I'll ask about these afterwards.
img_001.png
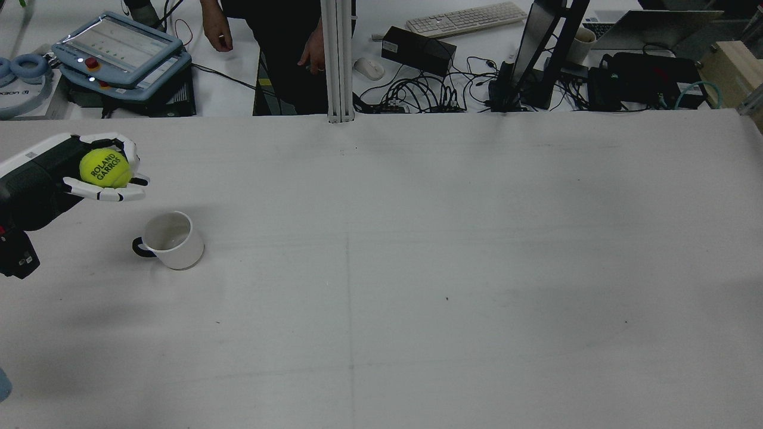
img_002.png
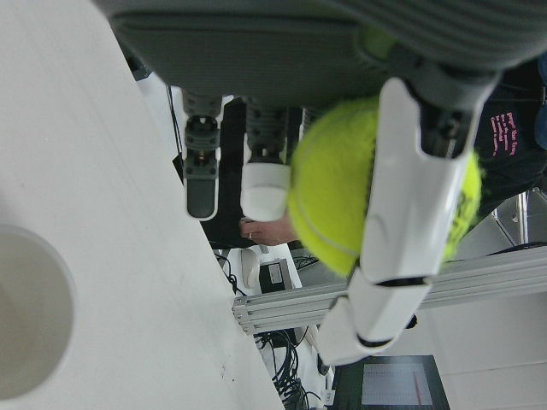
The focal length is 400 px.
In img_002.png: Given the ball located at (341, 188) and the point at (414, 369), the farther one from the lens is the point at (414, 369).
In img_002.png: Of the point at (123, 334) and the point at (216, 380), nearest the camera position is the point at (123, 334).
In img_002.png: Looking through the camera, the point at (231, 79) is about 0.089 m away.
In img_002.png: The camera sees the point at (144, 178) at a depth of 0.516 m.
